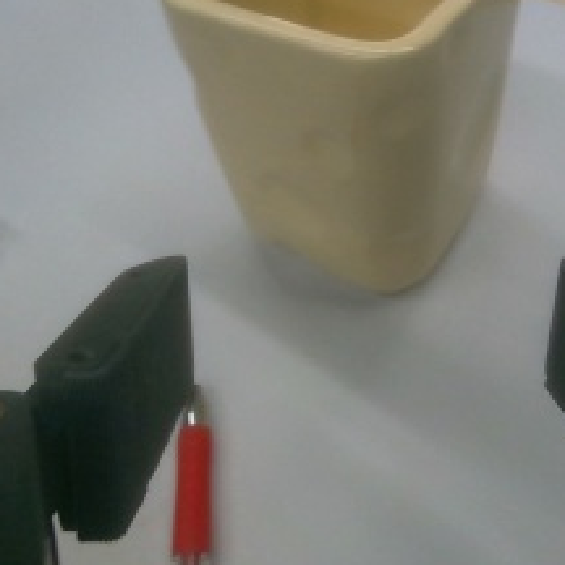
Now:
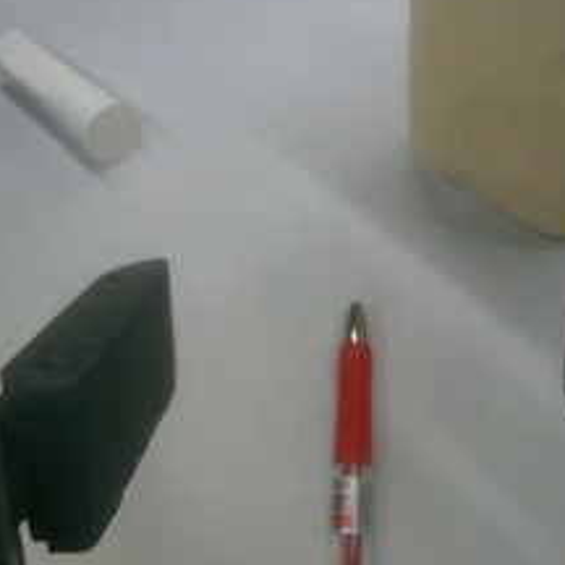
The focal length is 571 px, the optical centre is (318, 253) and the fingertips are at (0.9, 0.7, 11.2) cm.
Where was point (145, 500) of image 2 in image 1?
out of view
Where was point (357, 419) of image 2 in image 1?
[195, 510]
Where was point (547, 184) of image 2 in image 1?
[354, 246]
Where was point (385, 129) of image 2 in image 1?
[227, 209]
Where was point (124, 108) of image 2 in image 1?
out of view
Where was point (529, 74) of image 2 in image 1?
[297, 152]
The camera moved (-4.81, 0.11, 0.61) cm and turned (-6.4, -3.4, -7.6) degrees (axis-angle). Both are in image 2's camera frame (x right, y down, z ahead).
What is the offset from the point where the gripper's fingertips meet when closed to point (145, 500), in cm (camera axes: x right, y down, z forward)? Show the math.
In image 1: out of view, so can't triangulate
Depth by eye ≈ 18.0 cm
Right of the camera = (x - centre x) * depth / focal length = (145 - 318) * 18.0 / 571 = -5.5 cm
Down from the camera = (y - centre y) * depth / focal length = (500 - 253) * 18.0 / 571 = 7.8 cm
From the fingertips = (right, down, depth) - fingertips = (-5.5, 7.8, 18.0) - (0.9, 0.7, 11.2) = (-6.4, 7.1, 6.8) cm
Would closing now pinch that exact spot? no
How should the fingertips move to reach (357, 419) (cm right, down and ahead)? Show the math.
In image 1: (195, 510)
Lens distortion: small
Without the rotation = (195, 510) rotated by (6.4, 3.4, 7.6) degrees = (207, 419)
Shift in x = 207 - 357 = -150 px
Pixels from centre = 207 - 318 = -111 px
Depth = (focal length * move right - pixels from centre * move ahead) / shift = (571 * (-4.81) - (-111) * 0.61) / (-150) = (-2746.51 - (-67.71)) / (-150) = -2678.8 / (-150) = 17.9 cm
Right of the camera = (x - centre x) * depth / focal length = (357 - 318) * 17.9 / 571 = 1.2 cm
Down from the camera = (y - centre y) * depth / focal length = (419 - 253) * 17.9 / 571 = 5.2 cm
From the fingertips = (right, down, depth) - fingertips = (1.2, 5.2, 17.9) - (0.9, 0.7, 11.2) = (0.3, 4.5, 6.7) cm
Would closing now pinch that exact spot? no
